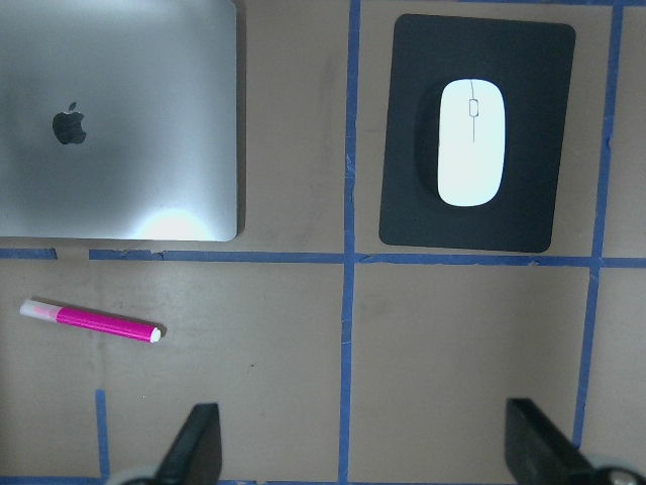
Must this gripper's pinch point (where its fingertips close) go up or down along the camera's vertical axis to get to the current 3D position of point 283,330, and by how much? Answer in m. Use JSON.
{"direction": "down", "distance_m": 0.030}

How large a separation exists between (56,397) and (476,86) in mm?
507

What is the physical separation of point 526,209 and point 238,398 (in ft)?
1.111

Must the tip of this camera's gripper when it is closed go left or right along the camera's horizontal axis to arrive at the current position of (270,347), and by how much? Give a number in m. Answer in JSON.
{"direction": "left", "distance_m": 0.067}

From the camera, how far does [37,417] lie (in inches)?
18.82

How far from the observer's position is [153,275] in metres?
0.457

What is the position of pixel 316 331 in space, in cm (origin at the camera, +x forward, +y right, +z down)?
(46.5, -0.9, 8.9)

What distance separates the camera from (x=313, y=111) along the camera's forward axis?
43.5cm

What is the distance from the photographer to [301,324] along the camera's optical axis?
1.524 feet

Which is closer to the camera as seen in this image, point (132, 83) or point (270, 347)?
point (132, 83)

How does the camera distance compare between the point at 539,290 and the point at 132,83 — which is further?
the point at 539,290

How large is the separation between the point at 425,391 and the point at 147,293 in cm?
29.3

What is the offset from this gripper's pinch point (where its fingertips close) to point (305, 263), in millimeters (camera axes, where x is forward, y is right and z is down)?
(295, -31, -38)

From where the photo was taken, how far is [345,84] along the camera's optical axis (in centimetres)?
43.1

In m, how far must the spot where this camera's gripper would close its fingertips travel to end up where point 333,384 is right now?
0.325

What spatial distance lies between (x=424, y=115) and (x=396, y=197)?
79 millimetres

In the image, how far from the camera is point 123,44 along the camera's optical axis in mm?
419

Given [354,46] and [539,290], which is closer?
[354,46]

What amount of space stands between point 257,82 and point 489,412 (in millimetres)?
397

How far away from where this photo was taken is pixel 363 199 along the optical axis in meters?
0.447

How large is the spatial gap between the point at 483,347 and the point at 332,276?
0.167 meters

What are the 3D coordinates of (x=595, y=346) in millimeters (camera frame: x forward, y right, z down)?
(469, 270, 104)

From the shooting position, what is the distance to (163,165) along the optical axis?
0.435 m

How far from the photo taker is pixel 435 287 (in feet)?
1.508

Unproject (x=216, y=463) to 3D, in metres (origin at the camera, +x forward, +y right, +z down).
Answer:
(0.141, -0.033, 0.066)
